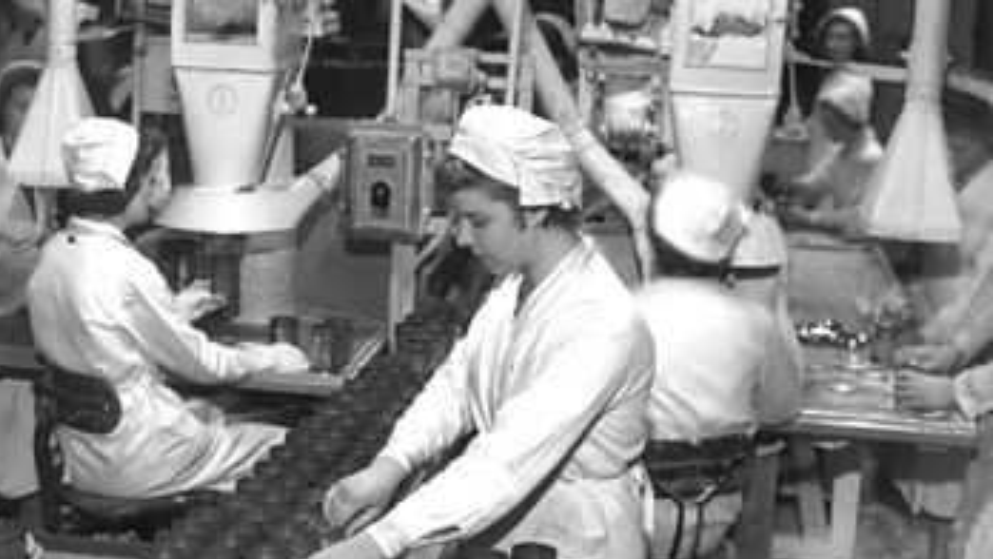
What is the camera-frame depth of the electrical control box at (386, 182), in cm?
392.2
